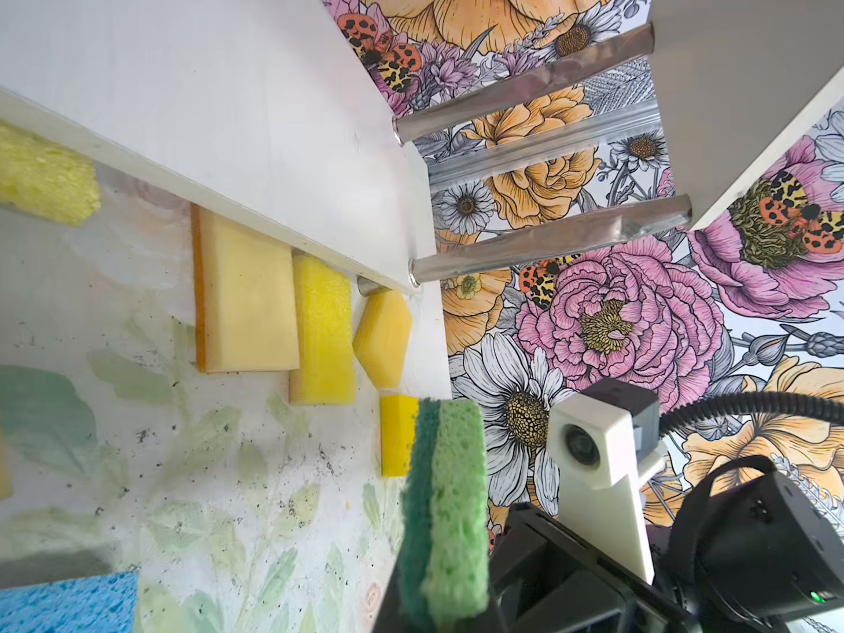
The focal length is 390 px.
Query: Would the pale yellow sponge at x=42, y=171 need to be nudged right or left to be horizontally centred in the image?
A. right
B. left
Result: A
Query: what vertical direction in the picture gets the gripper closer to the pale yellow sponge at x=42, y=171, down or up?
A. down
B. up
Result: B
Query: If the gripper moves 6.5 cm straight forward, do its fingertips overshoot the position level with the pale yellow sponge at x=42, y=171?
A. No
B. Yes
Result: A
